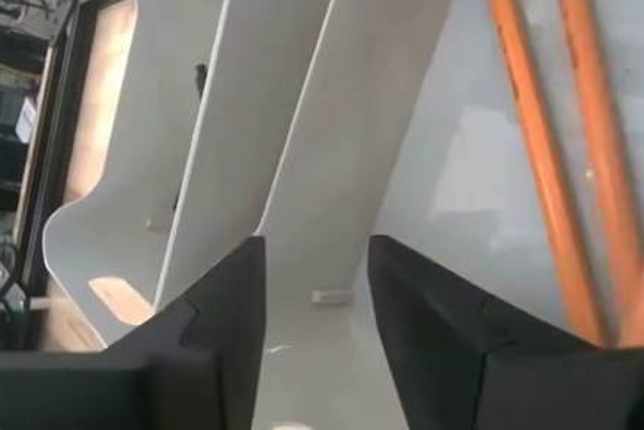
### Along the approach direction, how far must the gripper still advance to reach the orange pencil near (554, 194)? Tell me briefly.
3.0 centimetres from the fingertips.

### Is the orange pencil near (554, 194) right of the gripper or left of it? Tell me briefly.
The answer is right.

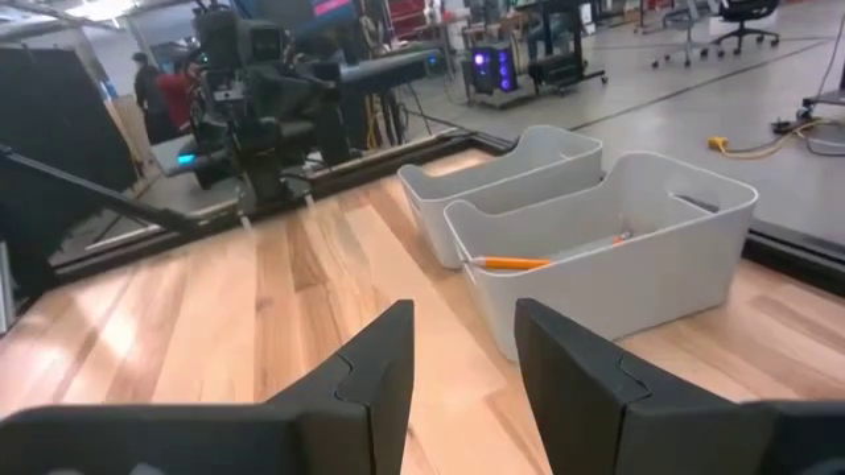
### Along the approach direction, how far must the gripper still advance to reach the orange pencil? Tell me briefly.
15.3 centimetres from the fingertips.

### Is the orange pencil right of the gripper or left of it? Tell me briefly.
The answer is right.

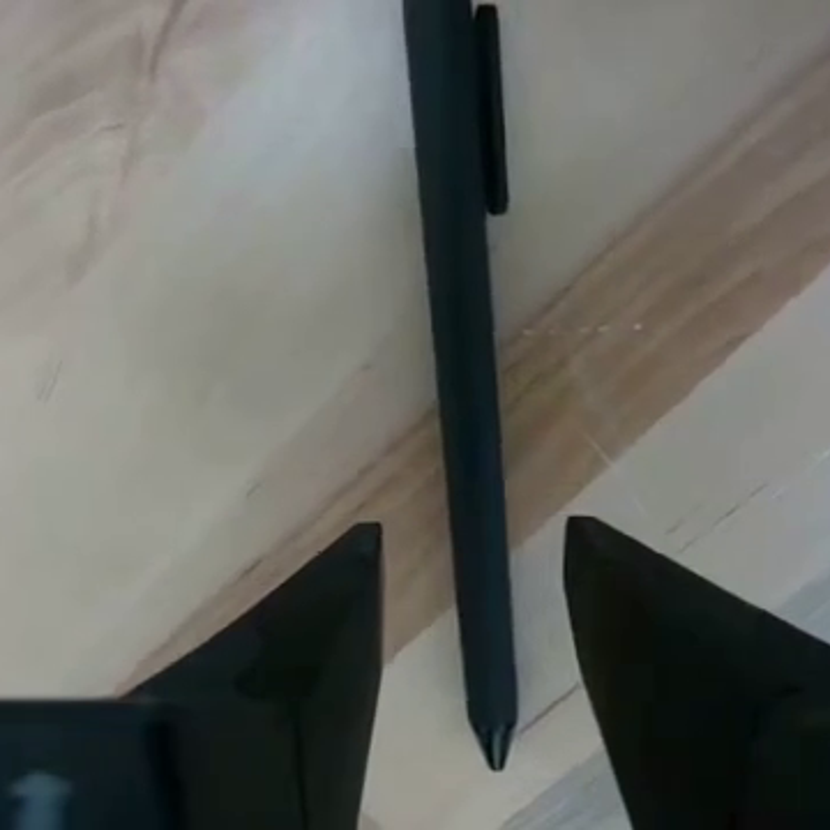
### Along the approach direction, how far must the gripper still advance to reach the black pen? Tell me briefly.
2.7 centimetres from the fingertips.

